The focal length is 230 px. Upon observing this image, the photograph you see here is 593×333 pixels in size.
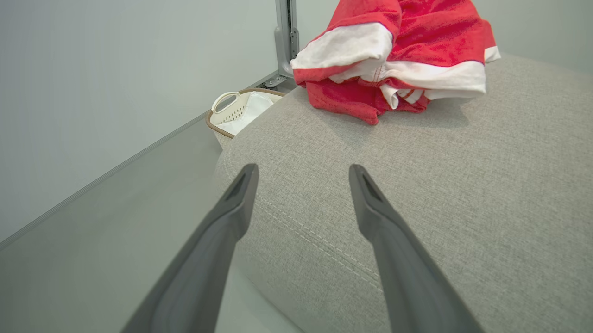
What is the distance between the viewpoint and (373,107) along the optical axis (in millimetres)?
241

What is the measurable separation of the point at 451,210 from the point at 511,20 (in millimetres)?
678

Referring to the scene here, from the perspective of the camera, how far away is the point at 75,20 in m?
0.414

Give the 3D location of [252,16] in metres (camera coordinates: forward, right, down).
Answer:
(0.753, -0.147, -0.484)

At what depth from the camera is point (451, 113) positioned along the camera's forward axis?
0.795 ft

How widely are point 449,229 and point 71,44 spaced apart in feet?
2.236

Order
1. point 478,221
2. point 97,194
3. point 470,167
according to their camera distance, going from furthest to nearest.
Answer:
point 97,194 → point 470,167 → point 478,221

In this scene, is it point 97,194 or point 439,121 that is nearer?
point 439,121

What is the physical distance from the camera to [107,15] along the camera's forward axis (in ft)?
1.483

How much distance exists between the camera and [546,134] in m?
0.209

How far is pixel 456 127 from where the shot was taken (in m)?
0.228

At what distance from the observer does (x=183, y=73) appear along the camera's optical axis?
63.8 centimetres

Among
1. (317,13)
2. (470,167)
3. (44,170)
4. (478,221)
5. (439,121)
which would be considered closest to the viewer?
(478,221)

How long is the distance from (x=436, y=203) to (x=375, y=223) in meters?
0.133

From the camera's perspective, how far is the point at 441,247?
6.27 inches

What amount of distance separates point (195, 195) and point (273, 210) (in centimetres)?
40.6

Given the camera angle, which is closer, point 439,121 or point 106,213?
point 439,121

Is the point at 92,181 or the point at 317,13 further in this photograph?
the point at 317,13

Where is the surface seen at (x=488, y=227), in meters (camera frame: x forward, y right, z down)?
(0.162, 0.143, 0.051)

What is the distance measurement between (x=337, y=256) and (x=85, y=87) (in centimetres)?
61.9

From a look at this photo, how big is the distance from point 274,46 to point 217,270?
96.0 cm

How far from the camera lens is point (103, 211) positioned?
0.503 metres

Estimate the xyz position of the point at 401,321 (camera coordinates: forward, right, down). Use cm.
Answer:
(5.8, 2.8, 4.3)
